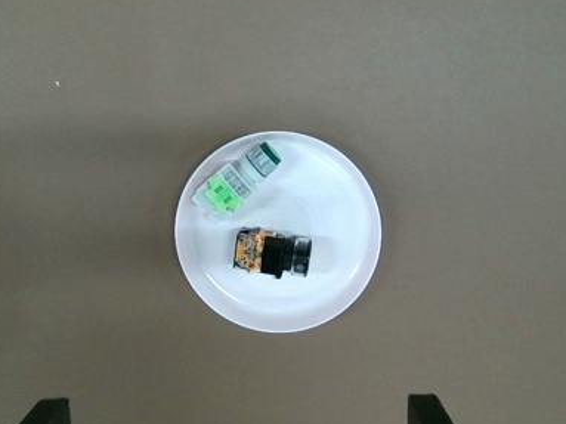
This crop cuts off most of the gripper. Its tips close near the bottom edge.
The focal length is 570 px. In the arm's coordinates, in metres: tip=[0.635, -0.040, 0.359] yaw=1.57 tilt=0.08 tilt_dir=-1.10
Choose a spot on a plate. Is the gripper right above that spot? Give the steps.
Plate: pixel (318, 197)
Spot straight below the gripper: (291, 203)
Offset right in the picture ≈ 0.025 m
Offset up in the picture ≈ 0.006 m
Picture right, in the arm's axes = (cos(yaw), sin(yaw)) = (cos(1.57), sin(1.57)) = (0.001, 1.000)
Picture up, in the arm's axes = (-sin(yaw), cos(yaw)) = (-1.000, 0.001)
Move = offset right × picture right + offset up × picture up = 0.025 × (0.001, 1.000) + 0.006 × (-1.000, 0.001) = (-0.006, 0.025) m
Target = tip + move = (0.635, -0.040) + (-0.006, 0.025) = (0.629, -0.015) m
Distance to move = √((-0.006)² + 0.025²) = 0.026 m
Lined up (within 0.02 m)? 0.026 ≥ 0.02, so no
